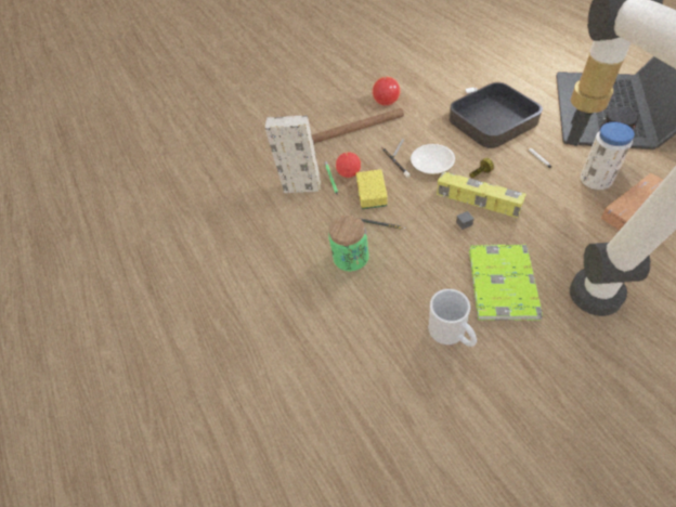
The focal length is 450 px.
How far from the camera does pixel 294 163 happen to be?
1.094 meters

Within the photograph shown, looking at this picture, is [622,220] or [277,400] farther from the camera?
[622,220]

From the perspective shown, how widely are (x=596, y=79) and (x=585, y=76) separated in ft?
0.072

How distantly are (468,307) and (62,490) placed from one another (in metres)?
0.765

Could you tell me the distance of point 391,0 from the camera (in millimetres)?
1772

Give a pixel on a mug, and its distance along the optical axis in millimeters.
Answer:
(450, 310), 893 millimeters

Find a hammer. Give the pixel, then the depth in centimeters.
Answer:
(356, 126), 128.0 centimeters

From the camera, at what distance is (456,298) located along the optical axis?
33.49 inches

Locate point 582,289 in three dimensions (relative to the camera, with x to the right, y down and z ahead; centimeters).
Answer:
(47.8, 7.1, 86.1)

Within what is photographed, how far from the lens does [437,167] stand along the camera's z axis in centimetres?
116.4

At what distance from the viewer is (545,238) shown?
38.94 inches

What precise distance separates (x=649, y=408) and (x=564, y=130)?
0.742m

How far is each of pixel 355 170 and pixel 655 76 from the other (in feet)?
2.872

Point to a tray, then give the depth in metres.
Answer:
[494, 114], 1.272 metres

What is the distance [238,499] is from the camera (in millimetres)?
745

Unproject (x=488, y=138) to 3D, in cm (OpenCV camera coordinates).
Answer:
(39.3, -30.1, 116.9)

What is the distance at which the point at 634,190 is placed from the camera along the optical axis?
1000 mm

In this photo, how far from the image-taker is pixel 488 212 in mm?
1055

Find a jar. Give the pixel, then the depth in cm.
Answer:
(607, 155), 97.7 cm

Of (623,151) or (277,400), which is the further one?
(623,151)
